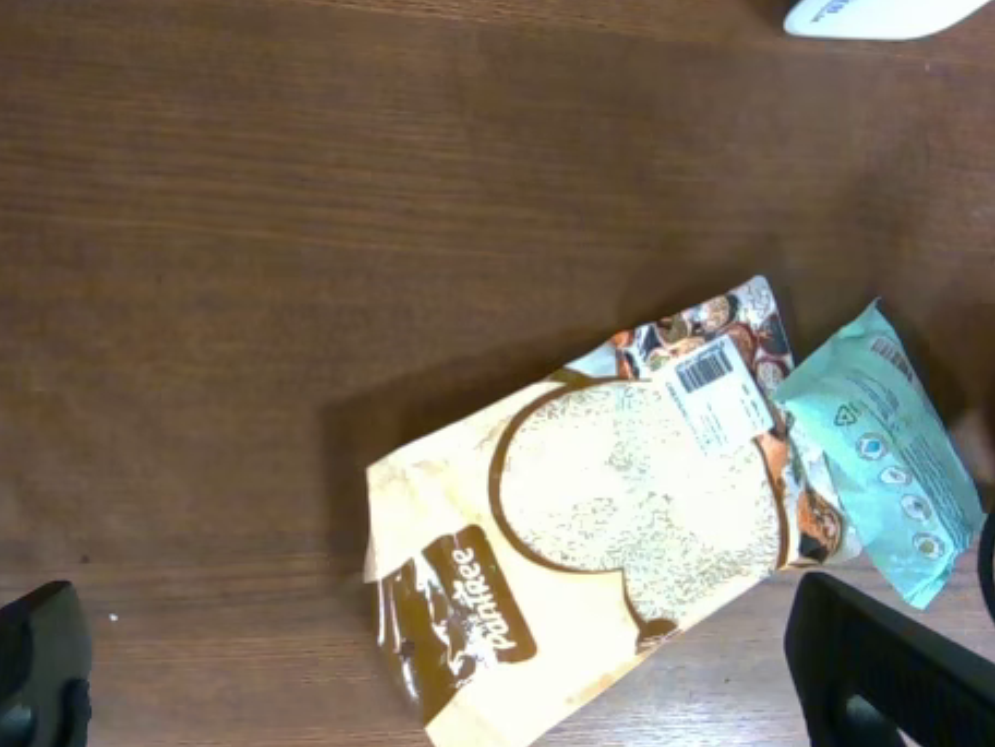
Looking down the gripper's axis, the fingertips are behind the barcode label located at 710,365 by 22.8cm.
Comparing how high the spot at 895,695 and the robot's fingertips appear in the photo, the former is lower.
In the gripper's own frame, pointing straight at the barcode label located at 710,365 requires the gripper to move down.
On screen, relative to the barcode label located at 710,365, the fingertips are lower.
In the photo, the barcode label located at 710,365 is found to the right of the gripper.
